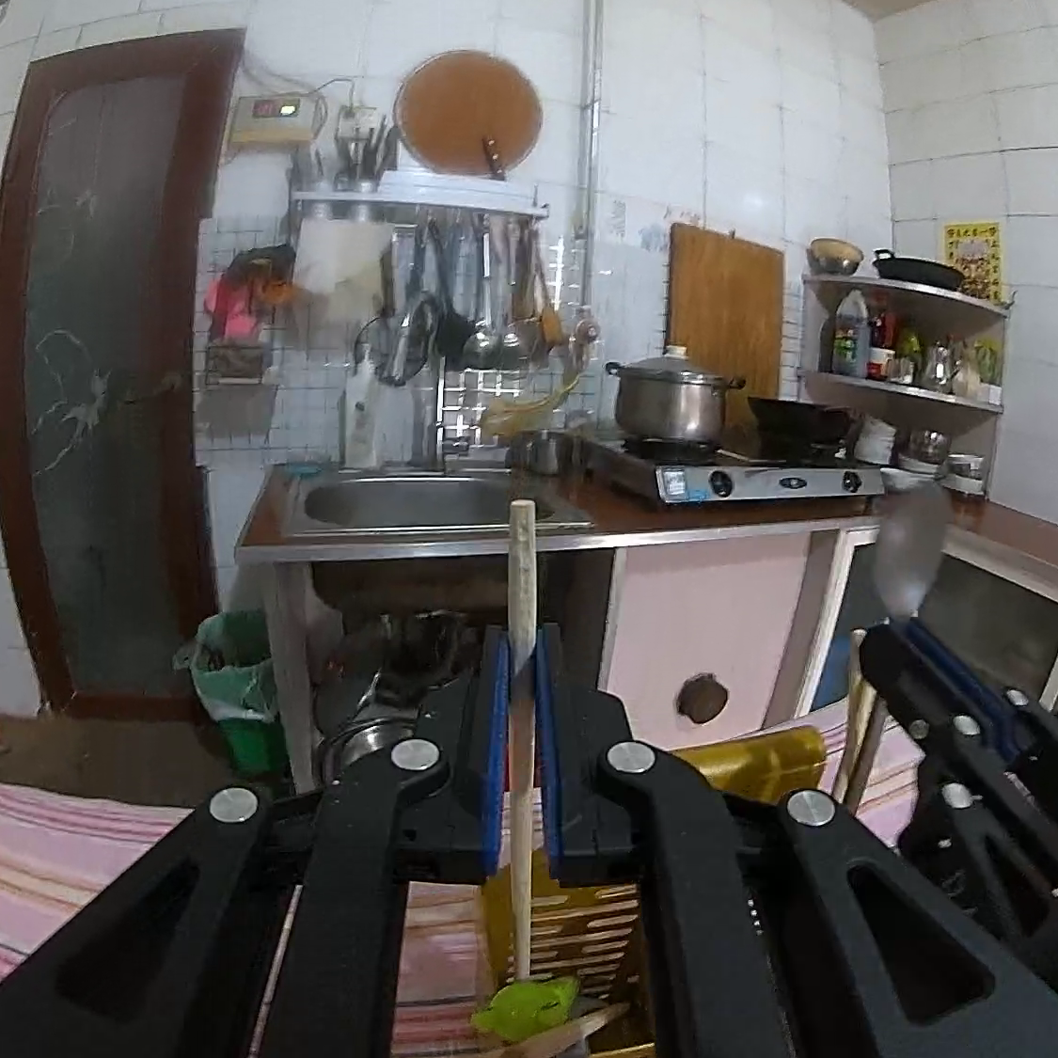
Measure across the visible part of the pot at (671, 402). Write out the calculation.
Physical size ≈ 23.2 cm
Edges: (617, 390), (725, 397)
Size in pixels = √((725 − 617)² + (397 − 390)²) = 108 px
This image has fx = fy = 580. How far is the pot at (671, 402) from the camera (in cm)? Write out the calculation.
Distance from the camera = focal length × physical size ÷ size in pixels = 580 × 23.2 ÷ 108 = 124.6 cm
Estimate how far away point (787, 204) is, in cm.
157.7
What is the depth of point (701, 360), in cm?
157.3
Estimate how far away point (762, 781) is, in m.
0.175
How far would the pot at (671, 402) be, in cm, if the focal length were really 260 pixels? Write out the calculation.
Distance from the camera = focal length × physical size ÷ size in pixels = 260 × 23.2 ÷ 108 = 55.9 cm
